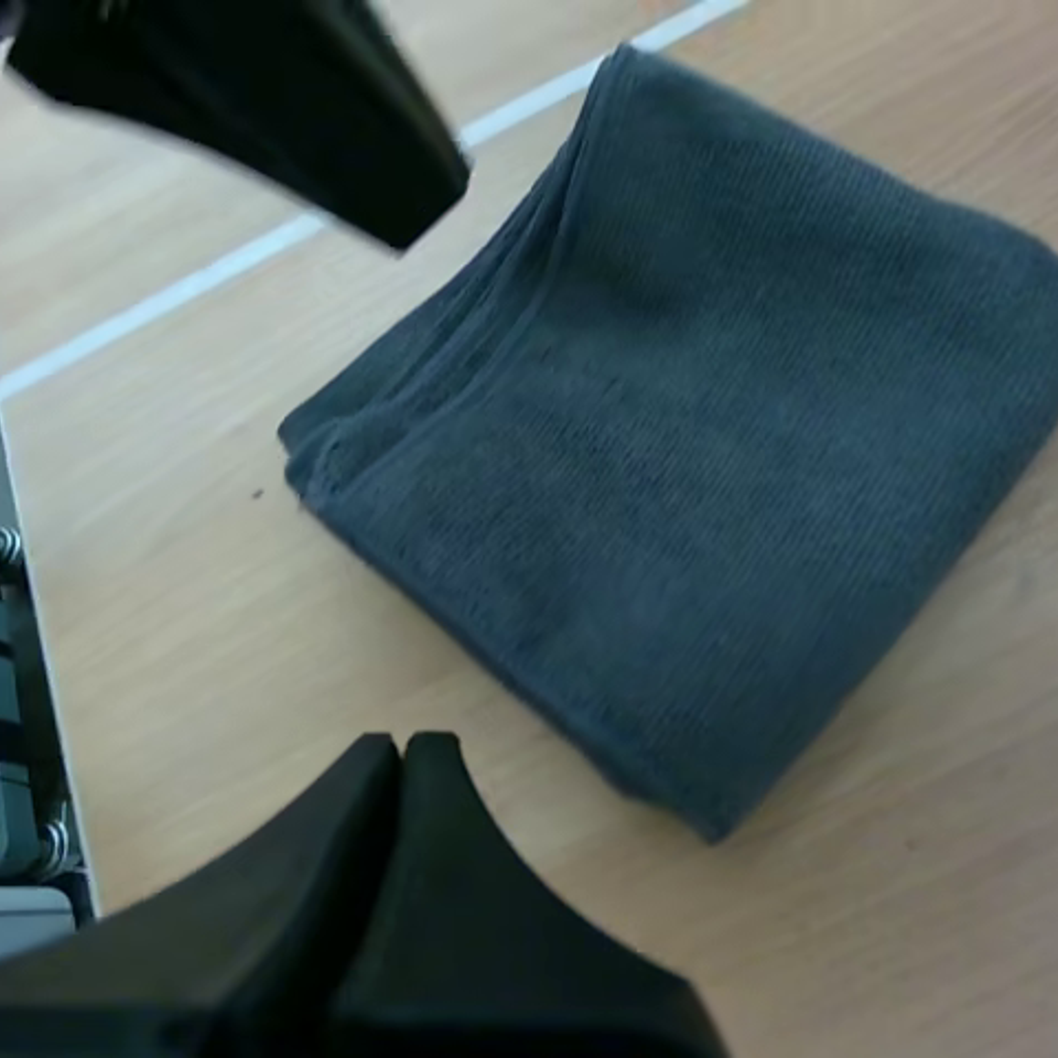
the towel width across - 170 mm
